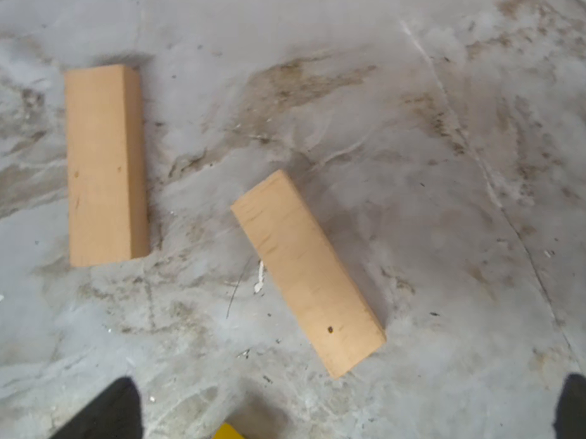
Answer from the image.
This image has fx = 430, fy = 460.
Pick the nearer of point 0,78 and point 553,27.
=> point 553,27
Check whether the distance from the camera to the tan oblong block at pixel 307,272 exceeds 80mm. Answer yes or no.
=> yes
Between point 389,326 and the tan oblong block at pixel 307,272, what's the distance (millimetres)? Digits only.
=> 42
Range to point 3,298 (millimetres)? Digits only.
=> 205
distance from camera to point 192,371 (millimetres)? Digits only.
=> 193
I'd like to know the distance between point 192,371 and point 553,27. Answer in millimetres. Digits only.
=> 207
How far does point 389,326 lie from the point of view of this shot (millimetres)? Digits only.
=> 181
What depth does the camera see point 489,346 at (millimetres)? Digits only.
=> 174
